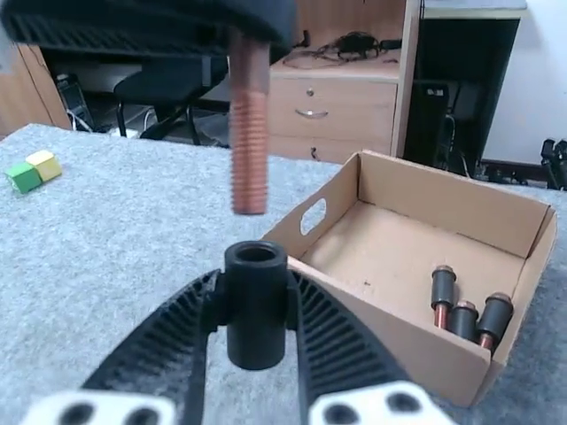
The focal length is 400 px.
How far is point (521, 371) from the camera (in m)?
0.29
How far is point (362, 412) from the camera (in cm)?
7.6
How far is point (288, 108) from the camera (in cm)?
120.0
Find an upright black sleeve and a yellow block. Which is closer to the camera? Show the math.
Upright black sleeve: pixel (256, 305), depth ≈ 12.3 cm
Yellow block: pixel (48, 167), depth ≈ 57.2 cm
Depths: 12.3 < 57.2
Closer: upright black sleeve
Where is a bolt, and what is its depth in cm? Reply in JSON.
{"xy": [247, 133], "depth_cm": 10.9}
